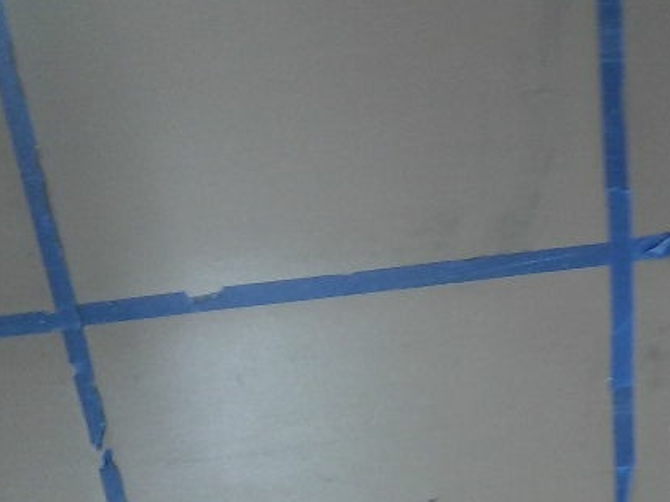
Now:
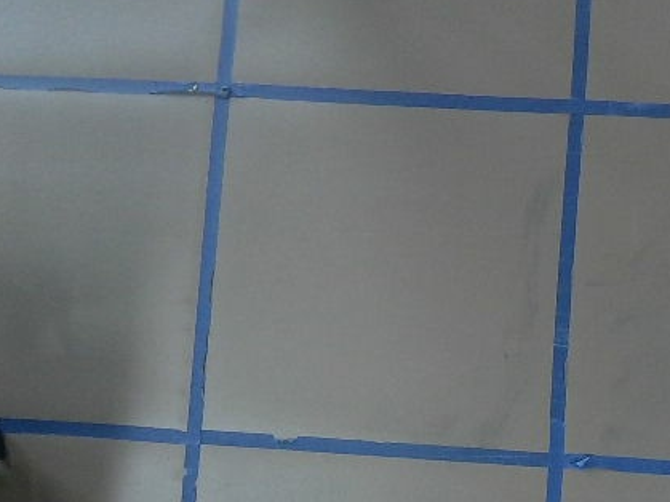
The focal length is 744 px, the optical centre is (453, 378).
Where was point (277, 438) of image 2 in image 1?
[193, 297]
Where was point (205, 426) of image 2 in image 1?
[80, 298]
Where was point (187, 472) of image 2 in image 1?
[77, 369]
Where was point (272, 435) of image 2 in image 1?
[184, 293]
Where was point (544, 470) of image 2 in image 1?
[604, 270]
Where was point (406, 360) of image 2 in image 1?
[362, 134]
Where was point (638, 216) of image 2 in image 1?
out of view
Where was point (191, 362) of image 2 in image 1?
[23, 202]
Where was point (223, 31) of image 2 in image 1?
out of view
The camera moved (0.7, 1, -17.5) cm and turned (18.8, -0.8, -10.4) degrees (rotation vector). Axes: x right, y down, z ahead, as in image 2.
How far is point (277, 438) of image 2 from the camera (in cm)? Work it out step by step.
Match in image 1: (193, 297)
Lens distortion: small
Without the rotation = (193, 297) rotated by (-18.8, 0.8, 10.4) degrees = (199, 497)
Shift in x = 199 - 277 = -78 px
Pixels from centre = 199 - 453 = -254 px
Depth = (focal length * move right - pixels from centre * move ahead) / shift = (744 * 0.7 - (-254) * (-17.5)) / (-78) = (520.8 - 4445) / (-78) = -3924.2 / (-78) = 50.3 cm
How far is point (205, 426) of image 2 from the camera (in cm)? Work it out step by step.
Match in image 1: (80, 298)
Lens distortion: small
Without the rotation = (80, 298) rotated by (-18.8, 0.8, 10.4) degrees = (90, 477)
Shift in x = 90 - 205 = -115 px
Pixels from centre = 90 - 453 = -363 px
Depth = (focal length * move right - pixels from centre * move ahead) / shift = (744 * 0.7 - (-363) * (-17.5)) / (-115) = (520.8 - 6352.5) / (-115) = -5831.7 / (-115) = 50.7 cm
